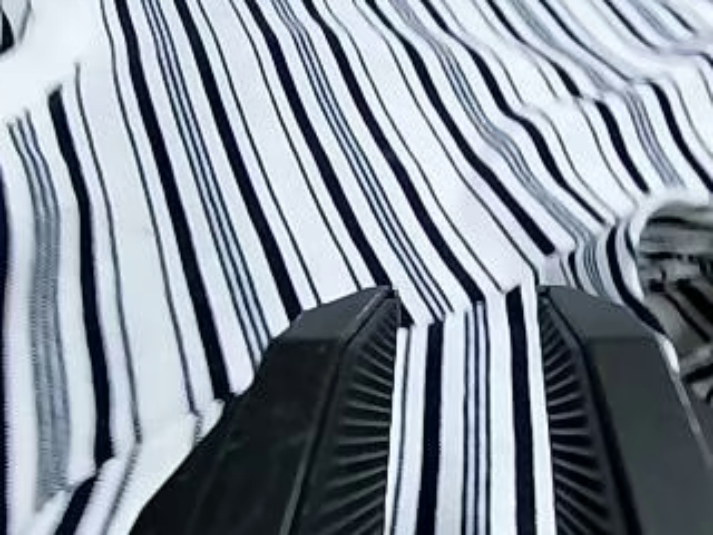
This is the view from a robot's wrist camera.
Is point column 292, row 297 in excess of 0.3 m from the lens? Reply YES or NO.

NO

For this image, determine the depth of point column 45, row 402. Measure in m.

0.145 m

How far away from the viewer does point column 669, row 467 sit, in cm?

5.6 cm

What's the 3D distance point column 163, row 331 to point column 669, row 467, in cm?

12.0 cm

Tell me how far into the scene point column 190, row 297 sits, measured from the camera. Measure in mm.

159 mm

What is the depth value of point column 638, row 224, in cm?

13.5 cm

